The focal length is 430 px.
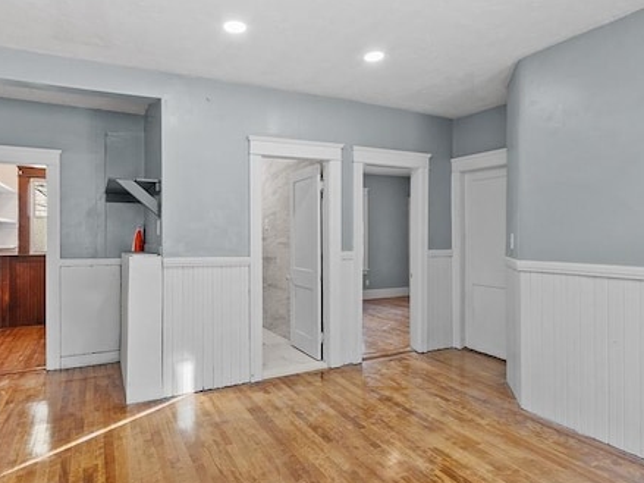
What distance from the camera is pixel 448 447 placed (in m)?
2.79

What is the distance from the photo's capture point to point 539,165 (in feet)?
10.9

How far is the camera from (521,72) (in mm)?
3422

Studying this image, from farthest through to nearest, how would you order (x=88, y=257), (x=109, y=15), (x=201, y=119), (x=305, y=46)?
(x=88, y=257), (x=201, y=119), (x=305, y=46), (x=109, y=15)

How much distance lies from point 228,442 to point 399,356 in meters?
2.47

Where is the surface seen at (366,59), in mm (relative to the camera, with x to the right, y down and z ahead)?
(330, -1410, 3338)

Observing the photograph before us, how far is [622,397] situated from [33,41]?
4.47 m

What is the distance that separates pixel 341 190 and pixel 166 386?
7.86 ft

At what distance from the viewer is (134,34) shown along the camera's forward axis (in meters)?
2.77

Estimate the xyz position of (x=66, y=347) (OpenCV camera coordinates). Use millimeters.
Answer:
(-2526, 1038, 4155)

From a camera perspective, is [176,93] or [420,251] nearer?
[176,93]

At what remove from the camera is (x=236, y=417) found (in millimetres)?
3157

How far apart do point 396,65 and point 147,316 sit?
2.85 meters

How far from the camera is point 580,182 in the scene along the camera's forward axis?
303cm

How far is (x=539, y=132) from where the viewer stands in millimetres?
3307

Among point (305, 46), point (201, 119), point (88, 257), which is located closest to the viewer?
point (305, 46)

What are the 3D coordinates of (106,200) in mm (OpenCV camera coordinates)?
(-2256, -431, 4373)

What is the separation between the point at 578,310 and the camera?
9.91 ft

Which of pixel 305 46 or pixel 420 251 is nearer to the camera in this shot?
pixel 305 46

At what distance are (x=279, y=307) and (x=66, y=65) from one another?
3554mm

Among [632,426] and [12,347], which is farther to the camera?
[12,347]

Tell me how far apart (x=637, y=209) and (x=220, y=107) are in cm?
311

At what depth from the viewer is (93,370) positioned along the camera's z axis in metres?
4.14
